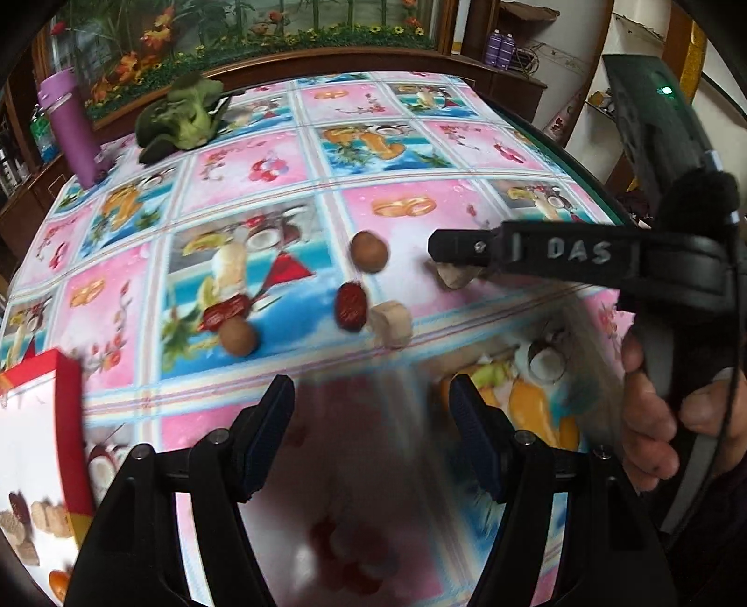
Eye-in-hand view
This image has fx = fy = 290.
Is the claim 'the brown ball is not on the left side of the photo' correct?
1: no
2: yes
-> 1
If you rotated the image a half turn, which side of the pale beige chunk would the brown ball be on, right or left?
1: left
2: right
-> 2
